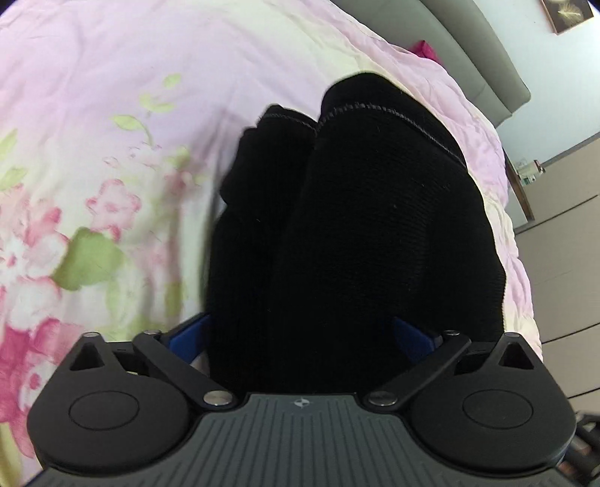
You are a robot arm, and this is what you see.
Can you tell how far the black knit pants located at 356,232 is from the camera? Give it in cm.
Estimated at 13.6 cm.
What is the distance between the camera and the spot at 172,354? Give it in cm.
Estimated at 7.7 cm.
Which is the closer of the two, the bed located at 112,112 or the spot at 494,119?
The nearer one is the bed located at 112,112.
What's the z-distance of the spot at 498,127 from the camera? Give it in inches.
Looks like 49.5 in.
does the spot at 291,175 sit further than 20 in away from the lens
Nope
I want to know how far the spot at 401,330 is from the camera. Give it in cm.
11.3 cm, roughly.
